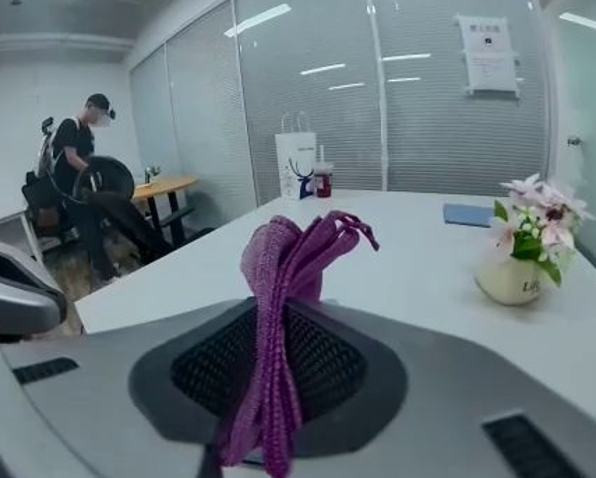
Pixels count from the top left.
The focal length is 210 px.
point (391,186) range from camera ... 137cm
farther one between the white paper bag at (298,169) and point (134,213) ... the white paper bag at (298,169)
